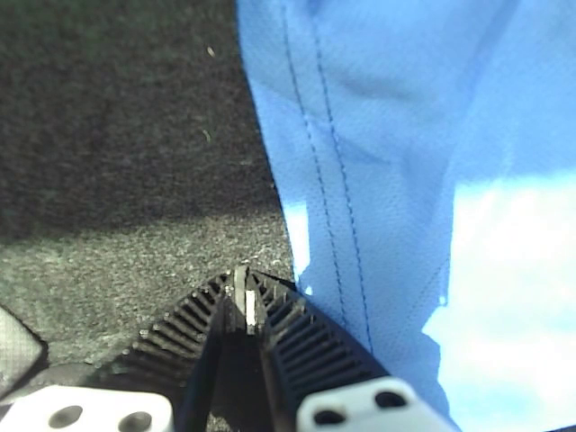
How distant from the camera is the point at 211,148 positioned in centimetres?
10.0

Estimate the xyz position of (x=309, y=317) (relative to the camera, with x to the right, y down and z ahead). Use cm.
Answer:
(0.8, 2.7, 10.1)

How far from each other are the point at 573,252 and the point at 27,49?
0.506 feet

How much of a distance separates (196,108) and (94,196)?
0.110 ft

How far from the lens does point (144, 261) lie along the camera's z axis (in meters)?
0.107

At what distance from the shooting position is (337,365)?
8.6 cm

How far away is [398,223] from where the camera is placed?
0.115 meters

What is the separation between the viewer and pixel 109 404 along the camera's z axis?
72mm

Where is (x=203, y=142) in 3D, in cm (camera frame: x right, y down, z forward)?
(-1.8, -1.6, 9.8)

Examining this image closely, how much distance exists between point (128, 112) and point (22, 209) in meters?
0.037

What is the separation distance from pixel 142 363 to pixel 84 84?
0.203 ft

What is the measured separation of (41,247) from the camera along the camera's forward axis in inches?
4.14

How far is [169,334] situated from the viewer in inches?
3.68

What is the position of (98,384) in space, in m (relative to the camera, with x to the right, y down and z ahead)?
(-0.035, 0.034, 0.081)

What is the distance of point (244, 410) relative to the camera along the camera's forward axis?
123 mm

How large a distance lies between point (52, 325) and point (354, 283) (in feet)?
0.280

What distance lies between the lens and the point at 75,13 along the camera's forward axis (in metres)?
0.085

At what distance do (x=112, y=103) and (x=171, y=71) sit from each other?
0.050 ft

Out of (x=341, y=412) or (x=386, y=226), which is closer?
(x=341, y=412)
